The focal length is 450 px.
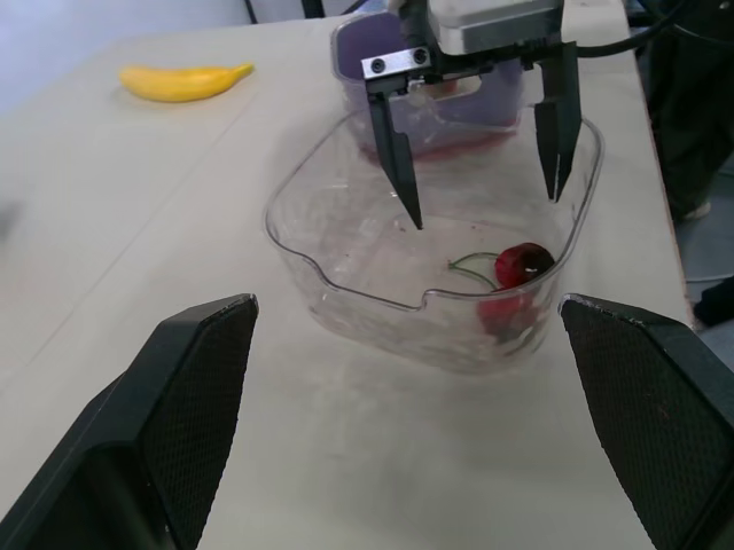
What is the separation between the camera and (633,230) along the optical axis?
28.3 cm

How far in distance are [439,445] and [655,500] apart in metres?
0.153

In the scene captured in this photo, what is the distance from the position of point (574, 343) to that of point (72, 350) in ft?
1.033

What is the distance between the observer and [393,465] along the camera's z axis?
21.1 centimetres

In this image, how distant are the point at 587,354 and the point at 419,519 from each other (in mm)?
137

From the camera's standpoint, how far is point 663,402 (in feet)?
0.218

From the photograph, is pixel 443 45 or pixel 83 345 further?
pixel 83 345

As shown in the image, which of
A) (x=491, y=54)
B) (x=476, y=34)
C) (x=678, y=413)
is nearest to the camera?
(x=678, y=413)

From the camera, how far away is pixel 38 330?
316 millimetres

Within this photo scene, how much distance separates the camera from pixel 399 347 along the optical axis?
9.99 inches

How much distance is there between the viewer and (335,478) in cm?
21.1

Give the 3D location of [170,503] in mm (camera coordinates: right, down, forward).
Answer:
(-27, 31, 61)

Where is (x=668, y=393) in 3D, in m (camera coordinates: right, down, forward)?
(0.044, 0.018, 0.066)

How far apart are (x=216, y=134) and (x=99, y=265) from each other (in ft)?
0.611

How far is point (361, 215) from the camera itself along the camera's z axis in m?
0.332

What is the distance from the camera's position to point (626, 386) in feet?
0.249

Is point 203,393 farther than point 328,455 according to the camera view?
No

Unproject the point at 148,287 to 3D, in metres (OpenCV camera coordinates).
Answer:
(-0.159, 0.009, 0.325)

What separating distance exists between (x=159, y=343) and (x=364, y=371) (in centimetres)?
18.6

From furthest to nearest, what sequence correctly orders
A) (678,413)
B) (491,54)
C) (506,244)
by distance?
(506,244), (491,54), (678,413)

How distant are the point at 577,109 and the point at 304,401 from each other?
0.202m

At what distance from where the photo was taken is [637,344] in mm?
73
